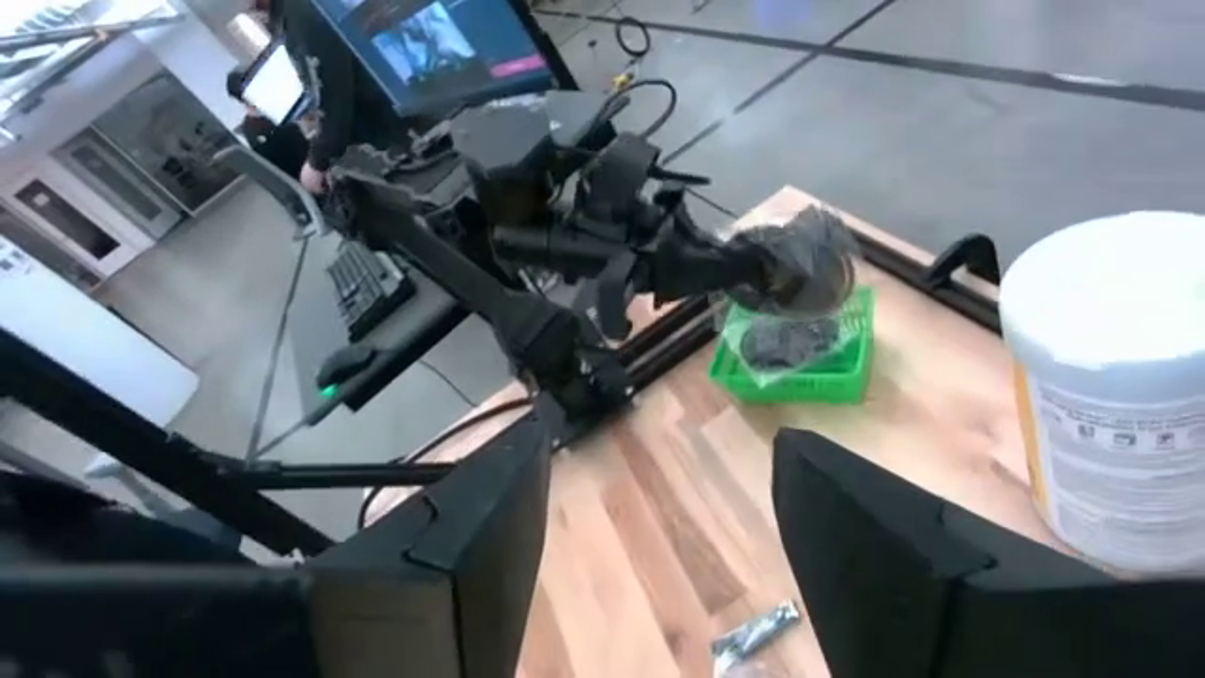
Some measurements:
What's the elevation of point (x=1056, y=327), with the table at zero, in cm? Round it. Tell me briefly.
Point (x=1056, y=327) is 22 cm above the table.
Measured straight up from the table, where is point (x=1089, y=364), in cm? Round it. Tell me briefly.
Measured up from the table, point (x=1089, y=364) is at 21 cm.
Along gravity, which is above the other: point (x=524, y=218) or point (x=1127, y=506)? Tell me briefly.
Of point (x=524, y=218) and point (x=1127, y=506), point (x=524, y=218) is higher.
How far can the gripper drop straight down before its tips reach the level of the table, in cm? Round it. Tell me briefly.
The fingertips are 43 cm off the table.
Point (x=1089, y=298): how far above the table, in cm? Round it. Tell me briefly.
Measured up from the table, point (x=1089, y=298) is at 22 cm.
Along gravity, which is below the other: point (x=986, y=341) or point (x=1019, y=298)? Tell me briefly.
The one that's lower is point (x=986, y=341).
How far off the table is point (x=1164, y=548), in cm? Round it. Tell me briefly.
Point (x=1164, y=548) is 5 cm above the table.
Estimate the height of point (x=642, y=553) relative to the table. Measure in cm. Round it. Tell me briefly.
Relative to the table, the height of point (x=642, y=553) is 0 cm.
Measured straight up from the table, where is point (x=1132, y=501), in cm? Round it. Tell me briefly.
Measured up from the table, point (x=1132, y=501) is at 10 cm.
